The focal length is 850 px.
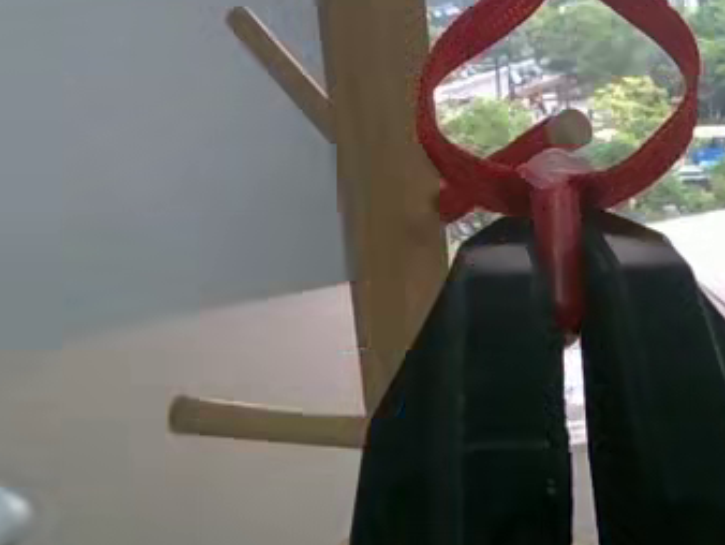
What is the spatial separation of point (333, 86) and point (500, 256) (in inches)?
5.74

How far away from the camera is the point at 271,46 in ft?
0.778

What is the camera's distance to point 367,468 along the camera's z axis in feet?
0.232

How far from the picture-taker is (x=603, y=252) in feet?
0.274

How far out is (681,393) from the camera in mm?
67

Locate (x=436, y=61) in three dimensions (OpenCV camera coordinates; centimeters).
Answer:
(1.0, -2.9, 11.3)

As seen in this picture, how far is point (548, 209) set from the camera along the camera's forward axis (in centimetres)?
9.3

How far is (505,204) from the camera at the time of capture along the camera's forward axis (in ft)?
0.338

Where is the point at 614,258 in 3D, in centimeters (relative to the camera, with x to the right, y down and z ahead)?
(2.5, -0.1, 8.1)

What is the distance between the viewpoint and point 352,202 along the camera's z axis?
0.748 ft

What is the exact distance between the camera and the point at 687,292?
0.245ft

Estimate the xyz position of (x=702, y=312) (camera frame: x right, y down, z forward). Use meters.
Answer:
(0.030, 0.004, 0.073)

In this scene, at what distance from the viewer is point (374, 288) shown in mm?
237
